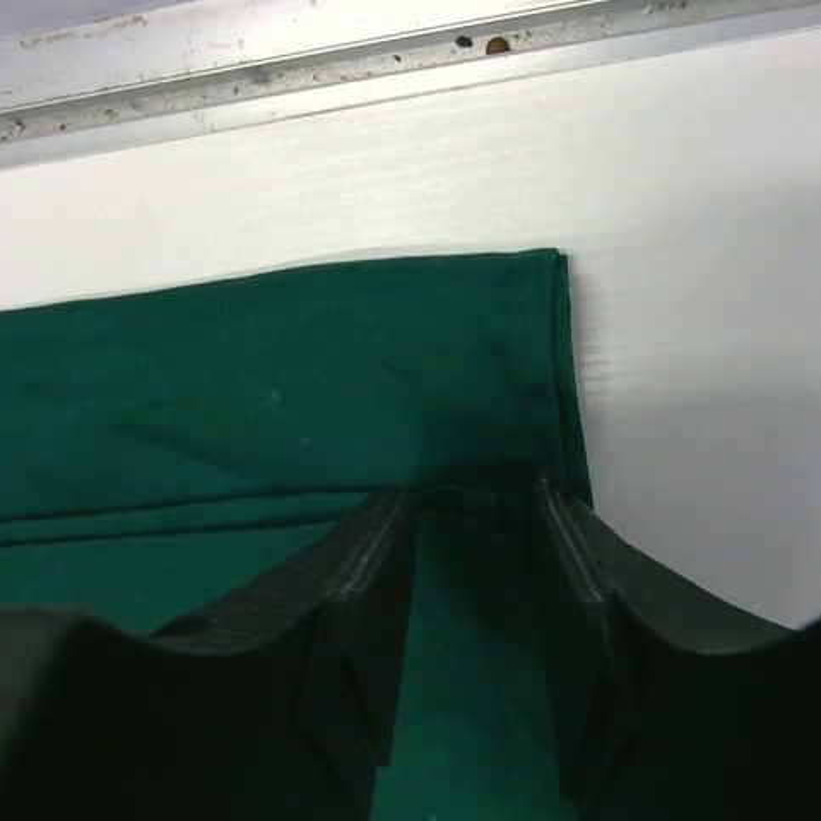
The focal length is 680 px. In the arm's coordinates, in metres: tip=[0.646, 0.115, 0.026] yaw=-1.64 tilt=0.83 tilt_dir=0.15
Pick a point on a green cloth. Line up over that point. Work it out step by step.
Green cloth: at (137, 452)
Spot straight below the gripper: (464, 490)
Offset right in the image ≈ -0.087 m
Offset up in the image ≈ 0.006 m
Image right, in the arm's axes = (cos(yaw), sin(yaw)) = (cos(-1.64), sin(-1.64)) = (-0.069, -0.998)
Image up, in the arm's axes = (-sin(yaw), cos(yaw)) = (0.998, -0.069)
Move = offset right · image right + offset up · image up = -0.087 · (-0.069, -0.998) + 0.006 · (0.998, -0.069) = (0.012, 0.086) m
Target = tip + move = (0.646, 0.115) + (0.012, 0.086) = (0.658, 0.201) m
Length of the move = √(0.012² + 0.086²) = 0.087 m
Lined up before moving (within 0.02 m)? 0.087 ≥ 0.02, so no
